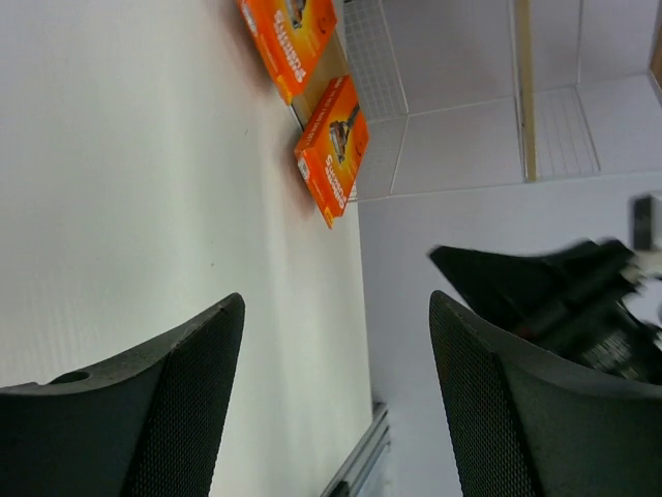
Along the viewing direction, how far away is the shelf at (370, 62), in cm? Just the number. 68.2
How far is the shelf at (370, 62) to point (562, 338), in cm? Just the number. 57.3
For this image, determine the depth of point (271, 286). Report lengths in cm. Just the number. 41.3
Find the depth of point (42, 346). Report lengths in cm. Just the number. 21.1
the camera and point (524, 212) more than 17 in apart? Yes.
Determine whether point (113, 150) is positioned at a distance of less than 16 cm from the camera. No.
